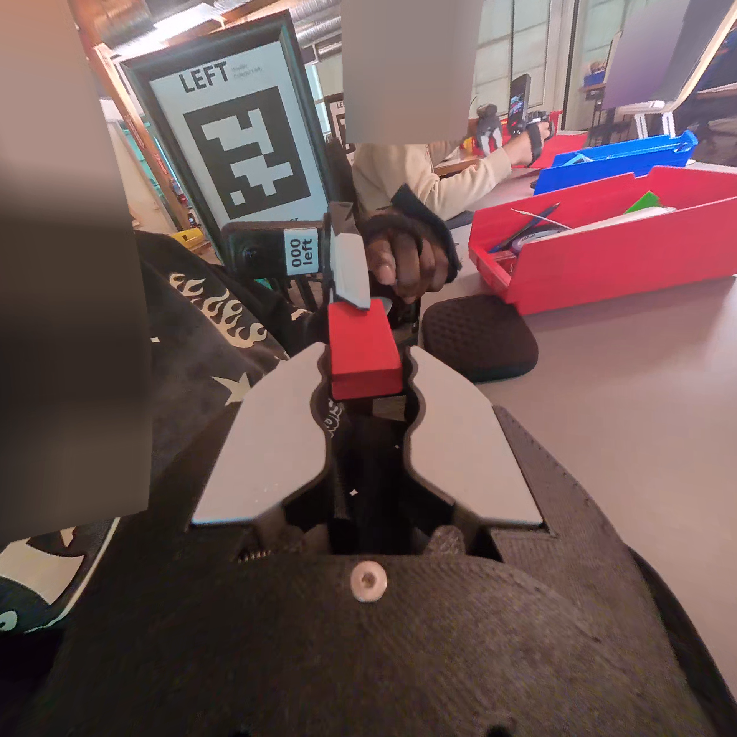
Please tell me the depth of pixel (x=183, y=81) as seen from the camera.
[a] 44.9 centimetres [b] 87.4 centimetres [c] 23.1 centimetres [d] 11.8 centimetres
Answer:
[a]
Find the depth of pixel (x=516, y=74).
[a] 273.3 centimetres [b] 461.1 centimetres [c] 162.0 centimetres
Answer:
[b]
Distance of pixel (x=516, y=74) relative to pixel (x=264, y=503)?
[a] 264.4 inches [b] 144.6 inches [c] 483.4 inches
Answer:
[a]
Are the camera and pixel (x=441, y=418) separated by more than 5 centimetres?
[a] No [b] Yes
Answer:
[b]
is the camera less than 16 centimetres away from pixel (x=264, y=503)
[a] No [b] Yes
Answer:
[b]
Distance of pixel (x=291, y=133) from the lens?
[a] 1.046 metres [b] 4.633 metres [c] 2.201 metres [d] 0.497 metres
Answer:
[d]
